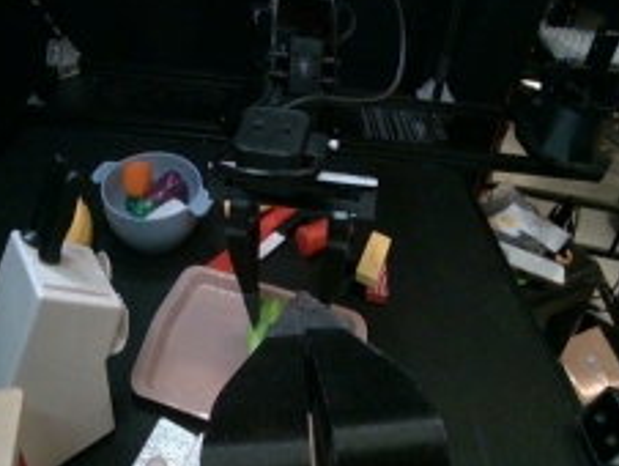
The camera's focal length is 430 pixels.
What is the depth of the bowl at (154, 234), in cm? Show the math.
True span ≈ 12.2 cm
Opposite edges: (141, 154), (170, 248)
Span in pixels = √((170 - 141)² + (248 - 154)²) = 98 px
Depth = focal length · true span / span in pixels = 430 · 12.2 / 98 = 53.5 cm
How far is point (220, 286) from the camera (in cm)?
49.5
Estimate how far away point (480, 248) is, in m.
0.587
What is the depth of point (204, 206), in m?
0.520
